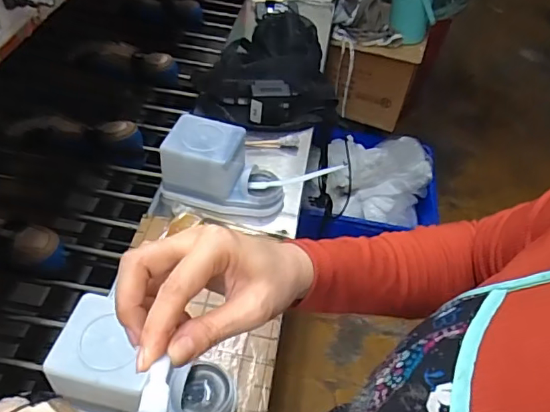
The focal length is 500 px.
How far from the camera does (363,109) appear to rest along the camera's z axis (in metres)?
1.654

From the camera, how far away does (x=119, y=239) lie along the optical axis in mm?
1151

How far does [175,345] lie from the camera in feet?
0.858

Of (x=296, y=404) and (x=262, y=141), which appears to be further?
(x=296, y=404)

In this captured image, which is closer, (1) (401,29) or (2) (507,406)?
(2) (507,406)

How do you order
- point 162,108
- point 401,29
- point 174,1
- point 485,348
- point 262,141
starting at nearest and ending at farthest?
point 485,348, point 262,141, point 162,108, point 174,1, point 401,29

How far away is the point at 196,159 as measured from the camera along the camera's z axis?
756mm

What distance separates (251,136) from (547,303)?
2.511ft

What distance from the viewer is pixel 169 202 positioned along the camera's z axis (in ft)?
2.713

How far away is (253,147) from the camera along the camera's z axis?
0.934m

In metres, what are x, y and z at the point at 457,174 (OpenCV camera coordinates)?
(0.828, -0.141, 2.248)

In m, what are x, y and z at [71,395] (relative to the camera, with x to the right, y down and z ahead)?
(-0.215, 0.200, 0.525)

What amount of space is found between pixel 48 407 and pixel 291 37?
102.7 cm

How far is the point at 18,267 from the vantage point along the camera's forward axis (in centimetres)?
71.6

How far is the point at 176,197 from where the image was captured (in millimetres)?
808

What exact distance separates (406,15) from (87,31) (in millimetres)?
883

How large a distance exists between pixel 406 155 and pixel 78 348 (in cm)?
136.9

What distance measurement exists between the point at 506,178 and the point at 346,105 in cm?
102.0

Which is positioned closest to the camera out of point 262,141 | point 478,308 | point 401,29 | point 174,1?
point 478,308

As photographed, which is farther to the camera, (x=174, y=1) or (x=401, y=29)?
(x=401, y=29)

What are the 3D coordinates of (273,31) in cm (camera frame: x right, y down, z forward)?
(-0.2, -41.0, 117.0)

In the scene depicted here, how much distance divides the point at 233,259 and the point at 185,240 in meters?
0.032

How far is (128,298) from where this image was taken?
0.272 meters
